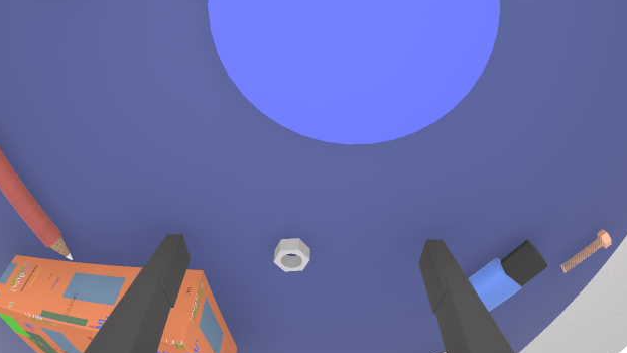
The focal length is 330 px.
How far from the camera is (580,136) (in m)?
0.108

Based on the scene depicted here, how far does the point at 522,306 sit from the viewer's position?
0.576ft

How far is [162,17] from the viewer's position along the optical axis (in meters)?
0.085

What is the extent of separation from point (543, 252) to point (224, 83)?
0.174 meters

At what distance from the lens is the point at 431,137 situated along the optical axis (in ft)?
0.357

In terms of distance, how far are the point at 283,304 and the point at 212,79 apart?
115mm

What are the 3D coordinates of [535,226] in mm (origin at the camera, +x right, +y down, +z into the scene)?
(107, 24, 135)

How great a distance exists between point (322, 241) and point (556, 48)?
0.118 meters

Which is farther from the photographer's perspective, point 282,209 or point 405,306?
point 405,306

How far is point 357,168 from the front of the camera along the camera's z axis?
0.115 m

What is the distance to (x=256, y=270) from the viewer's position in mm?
145

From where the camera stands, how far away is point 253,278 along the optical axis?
0.148 m

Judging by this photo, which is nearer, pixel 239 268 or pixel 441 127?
pixel 441 127

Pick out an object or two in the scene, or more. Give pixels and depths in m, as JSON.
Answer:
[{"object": "box", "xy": [85, 300], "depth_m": 0.125}, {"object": "nut", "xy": [291, 260], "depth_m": 0.137}, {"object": "plug", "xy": [507, 274], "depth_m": 0.136}, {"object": "bolt", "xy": [588, 250], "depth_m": 0.141}, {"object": "coaster", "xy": [354, 59], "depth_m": 0.090}]

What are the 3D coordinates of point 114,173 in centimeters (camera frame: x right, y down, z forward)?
(-7.8, -0.1, 11.5)

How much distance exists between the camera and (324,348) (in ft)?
0.617

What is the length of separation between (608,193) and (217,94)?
0.619 feet

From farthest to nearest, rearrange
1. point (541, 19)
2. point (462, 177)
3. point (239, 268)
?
point (239, 268)
point (462, 177)
point (541, 19)
